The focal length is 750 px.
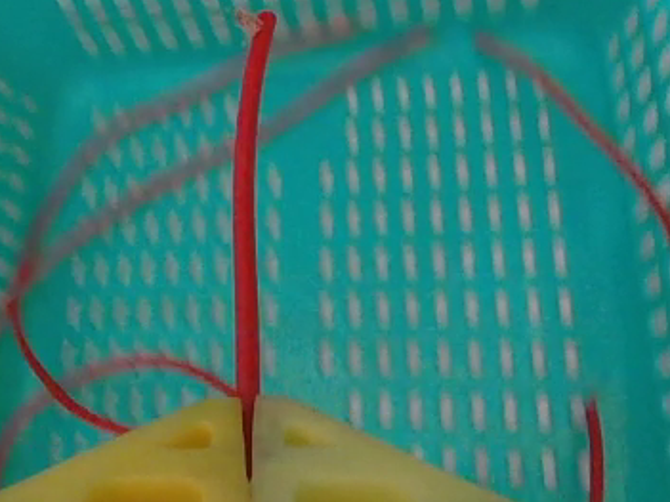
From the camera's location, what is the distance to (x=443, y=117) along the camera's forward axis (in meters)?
0.256

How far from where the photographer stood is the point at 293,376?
24.0 centimetres

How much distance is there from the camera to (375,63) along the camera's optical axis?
0.866 ft

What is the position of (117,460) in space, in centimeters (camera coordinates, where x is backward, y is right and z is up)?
(-7.5, -2.2, -2.1)

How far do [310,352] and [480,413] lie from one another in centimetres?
5.3

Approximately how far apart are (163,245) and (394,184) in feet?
0.270

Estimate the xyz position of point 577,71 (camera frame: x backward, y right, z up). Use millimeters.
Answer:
(-249, 78, 58)

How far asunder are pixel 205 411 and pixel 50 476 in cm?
2.0

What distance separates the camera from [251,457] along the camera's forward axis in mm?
78

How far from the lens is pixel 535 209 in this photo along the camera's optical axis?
0.796 feet

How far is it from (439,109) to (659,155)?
0.072m

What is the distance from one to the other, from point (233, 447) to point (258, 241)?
0.178 meters

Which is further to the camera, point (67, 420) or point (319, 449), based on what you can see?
point (67, 420)

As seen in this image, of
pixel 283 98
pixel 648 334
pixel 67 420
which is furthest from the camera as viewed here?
pixel 283 98

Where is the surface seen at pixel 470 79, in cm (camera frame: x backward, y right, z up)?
(-25.8, 4.6, 5.9)

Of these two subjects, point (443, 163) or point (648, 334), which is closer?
point (648, 334)

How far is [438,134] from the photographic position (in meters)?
0.255

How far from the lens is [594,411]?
223 mm

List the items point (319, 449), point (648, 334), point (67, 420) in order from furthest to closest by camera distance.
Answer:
1. point (67, 420)
2. point (648, 334)
3. point (319, 449)

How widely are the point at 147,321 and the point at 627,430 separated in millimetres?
147

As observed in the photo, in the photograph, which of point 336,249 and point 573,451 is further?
point 336,249

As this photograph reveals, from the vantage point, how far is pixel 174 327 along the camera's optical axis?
0.822 ft

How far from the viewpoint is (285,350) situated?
243 millimetres
